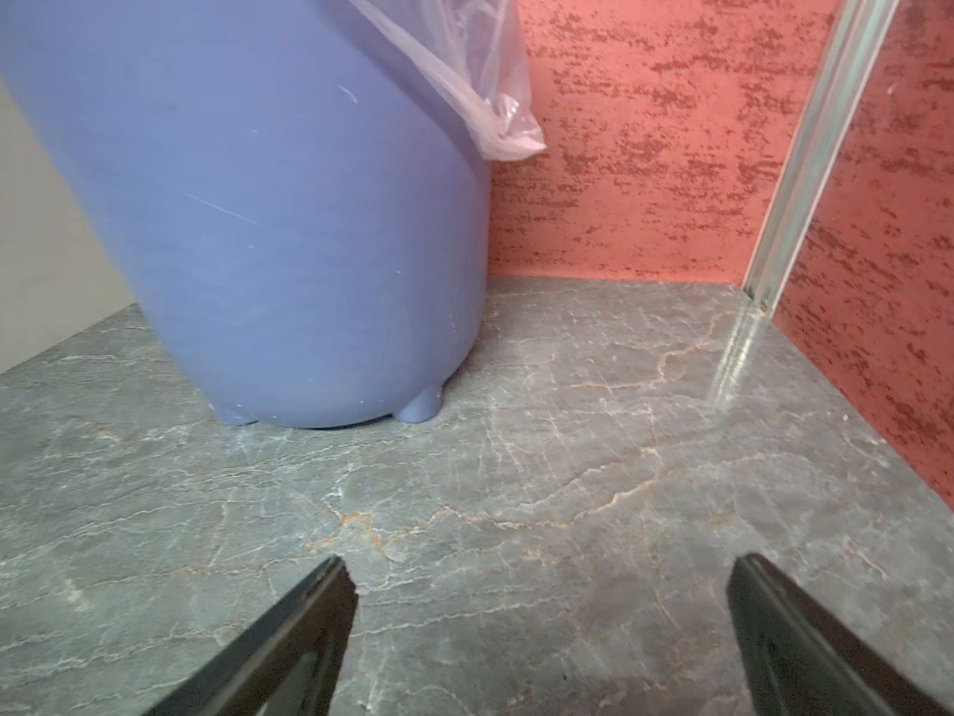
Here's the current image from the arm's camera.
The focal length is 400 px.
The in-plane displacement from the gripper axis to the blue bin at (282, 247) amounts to 4.4 inches left and 1.9 inches up.
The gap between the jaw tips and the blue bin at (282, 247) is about 6.5 inches.
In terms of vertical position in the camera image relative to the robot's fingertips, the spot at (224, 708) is further down.
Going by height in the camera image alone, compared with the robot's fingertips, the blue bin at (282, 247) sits higher.
